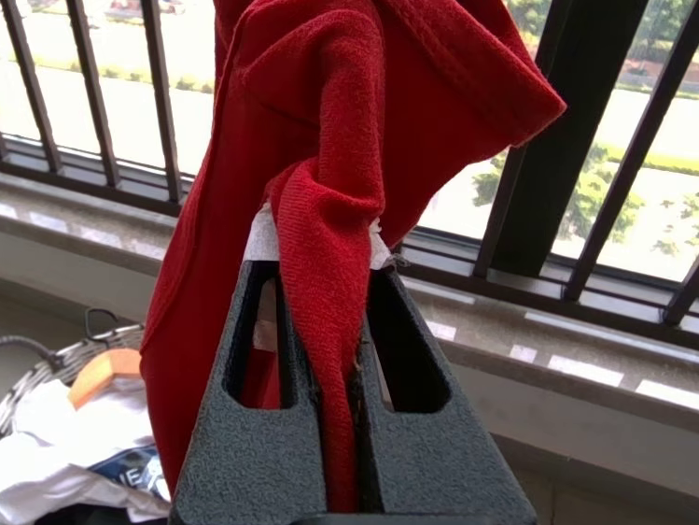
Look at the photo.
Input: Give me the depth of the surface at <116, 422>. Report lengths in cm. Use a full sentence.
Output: The scene depth at the surface at <116, 422> is 72.8 cm.
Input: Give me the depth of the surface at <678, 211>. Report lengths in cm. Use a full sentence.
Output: The scene depth at the surface at <678, 211> is 87.1 cm.
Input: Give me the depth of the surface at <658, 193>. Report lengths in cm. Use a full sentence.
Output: The scene depth at the surface at <658, 193> is 85.4 cm.
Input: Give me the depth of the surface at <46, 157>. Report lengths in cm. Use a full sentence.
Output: The scene depth at the surface at <46, 157> is 101.5 cm.
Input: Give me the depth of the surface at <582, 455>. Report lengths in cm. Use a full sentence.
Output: The scene depth at the surface at <582, 455> is 97.7 cm.
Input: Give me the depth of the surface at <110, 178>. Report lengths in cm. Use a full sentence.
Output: The scene depth at the surface at <110, 178> is 100.4 cm.
